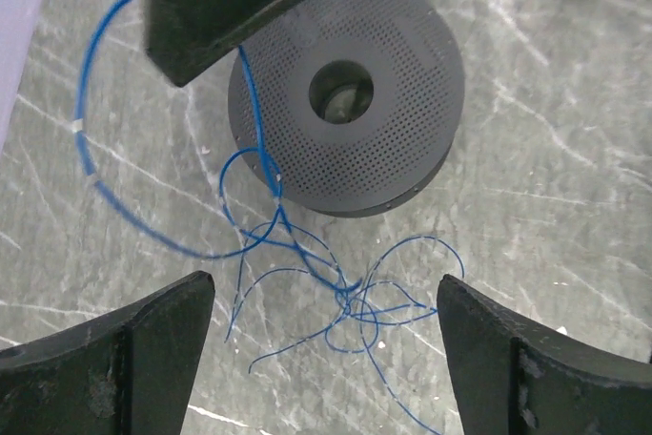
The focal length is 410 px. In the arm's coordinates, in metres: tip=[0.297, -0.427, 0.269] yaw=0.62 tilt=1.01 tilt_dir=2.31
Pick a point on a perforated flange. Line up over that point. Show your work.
Perforated flange: at (359, 52)
Going straight down, the gripper lands at: (379, 279)
Error right in the picture ~ -0.010 m
Error up in the picture ~ 0.187 m
Picture right, in the arm's axes = (cos(yaw), sin(yaw)) = (cos(0.62), sin(0.62)) = (0.814, 0.581)
Picture up, in the arm's axes = (-sin(yaw), cos(yaw)) = (-0.581, 0.814)
Move = error right * picture right + error up * picture up = -0.010 * (0.814, 0.581) + 0.187 * (-0.581, 0.814) = (-0.117, 0.146) m
Goal = tip + move = (0.297, -0.427) + (-0.117, 0.146) = (0.180, -0.281) m
Distance to move = sqrt((-0.117)**2 + 0.146**2) = 0.187 m
Lined up to begin with (within 0.02 m)? 0.187 >= 0.02, so no
